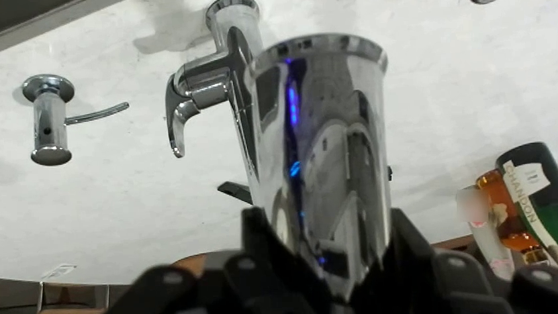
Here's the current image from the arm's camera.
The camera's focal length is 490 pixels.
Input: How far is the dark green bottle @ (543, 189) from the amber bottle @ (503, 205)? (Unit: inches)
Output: ~4.4 inches
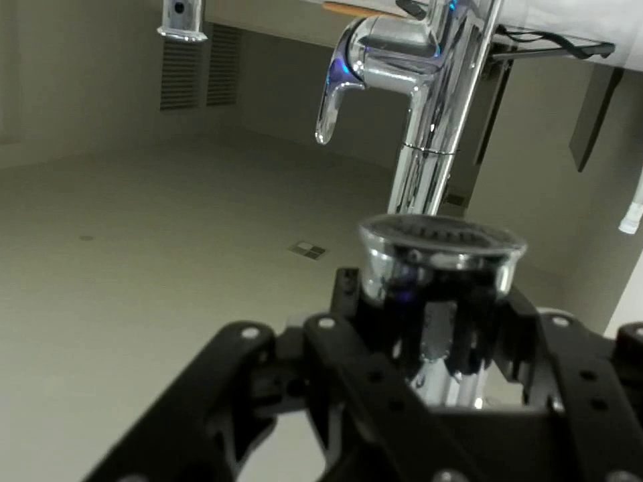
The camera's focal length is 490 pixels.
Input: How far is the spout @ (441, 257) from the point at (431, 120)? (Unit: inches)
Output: ~7.9 inches
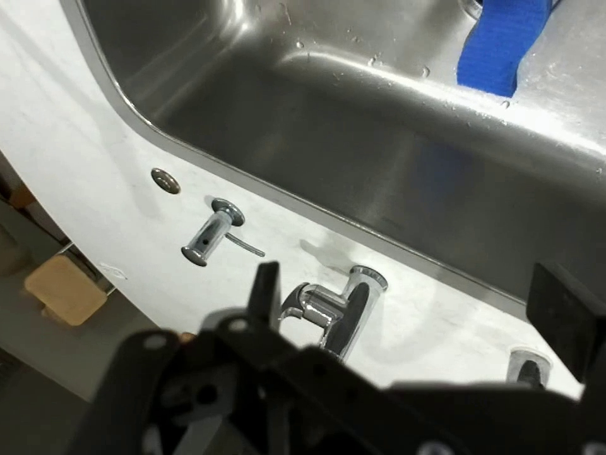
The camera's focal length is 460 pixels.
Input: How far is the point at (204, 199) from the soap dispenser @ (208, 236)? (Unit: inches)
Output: ~2.8 inches
